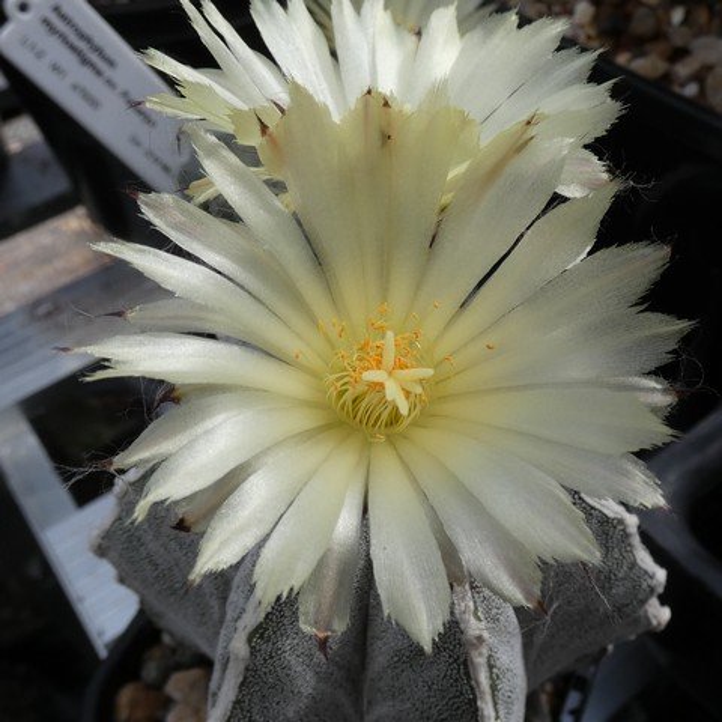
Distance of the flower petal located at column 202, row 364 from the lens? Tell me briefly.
I'd estimate 5.2 in.

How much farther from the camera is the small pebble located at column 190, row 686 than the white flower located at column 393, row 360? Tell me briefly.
The gap is 2.8 in.

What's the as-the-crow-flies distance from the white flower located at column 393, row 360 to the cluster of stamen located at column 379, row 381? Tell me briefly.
Close to 0.1 in.

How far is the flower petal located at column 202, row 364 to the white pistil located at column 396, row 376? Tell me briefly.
Close to 0.8 in.

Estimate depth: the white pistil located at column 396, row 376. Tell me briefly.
Its depth is about 5.6 in.

